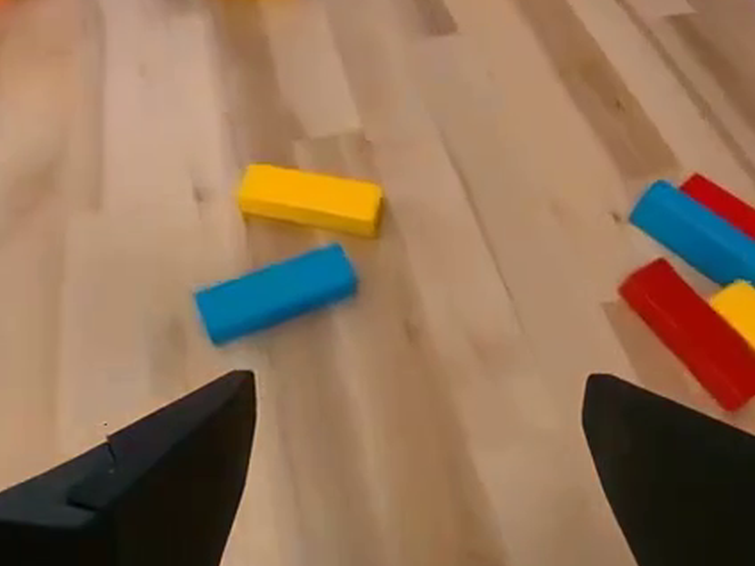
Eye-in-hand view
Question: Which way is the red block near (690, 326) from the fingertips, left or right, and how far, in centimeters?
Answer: 13.9 to the right

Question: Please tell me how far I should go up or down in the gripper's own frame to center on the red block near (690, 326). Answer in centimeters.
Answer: 4.9 down

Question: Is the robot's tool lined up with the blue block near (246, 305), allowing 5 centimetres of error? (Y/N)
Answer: N

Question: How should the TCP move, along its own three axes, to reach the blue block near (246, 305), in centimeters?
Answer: 6.7 to the left / 4.0 down / 15.4 forward

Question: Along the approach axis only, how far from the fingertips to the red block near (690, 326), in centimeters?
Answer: 15.0

